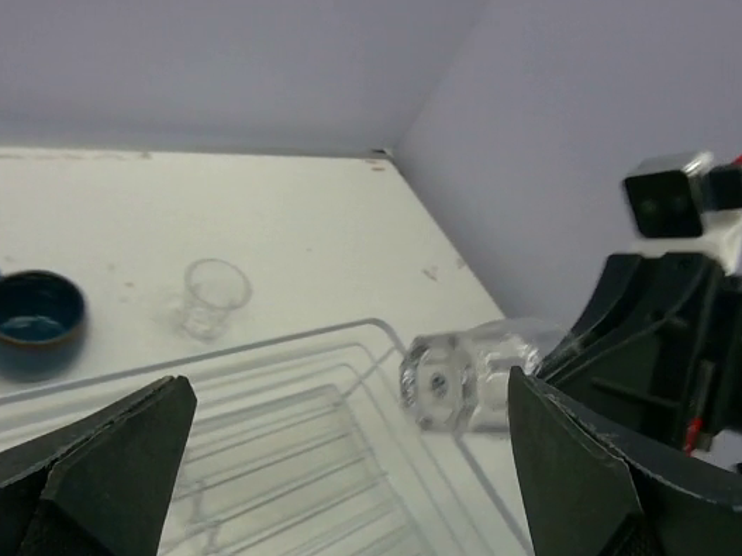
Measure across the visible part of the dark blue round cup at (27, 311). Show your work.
Physical size ≈ 8.9 cm
Edge pixels: (27, 270), (27, 379)
Size in pixels = 379 - 270 = 109 px
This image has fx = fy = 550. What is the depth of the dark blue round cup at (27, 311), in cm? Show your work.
Distance = focal length × physical size / size in pixels = 550 × 8.9 / 109 = 44.9 cm
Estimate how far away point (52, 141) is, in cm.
64.9
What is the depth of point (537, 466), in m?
0.13
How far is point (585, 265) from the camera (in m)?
0.81
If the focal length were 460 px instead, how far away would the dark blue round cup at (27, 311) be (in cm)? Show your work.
Distance = focal length × physical size / size in pixels = 460 × 8.9 / 109 = 37.6 cm
